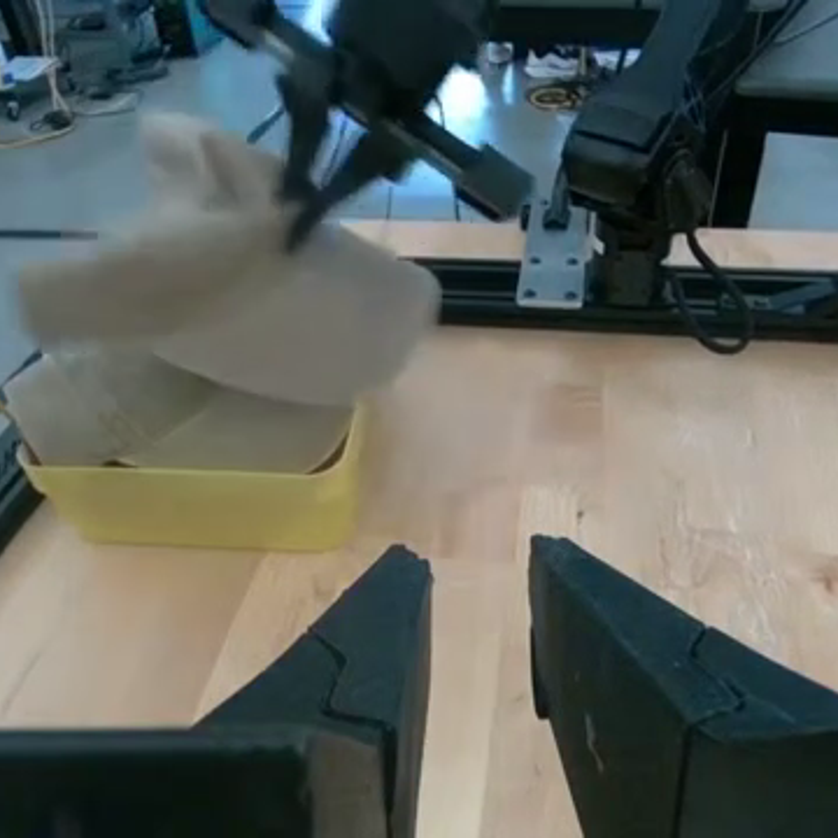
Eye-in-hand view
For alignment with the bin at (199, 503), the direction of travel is left.
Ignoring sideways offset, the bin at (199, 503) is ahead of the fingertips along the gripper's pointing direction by 276 mm.
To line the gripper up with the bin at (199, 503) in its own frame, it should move 122 mm to the left and 125 mm down.
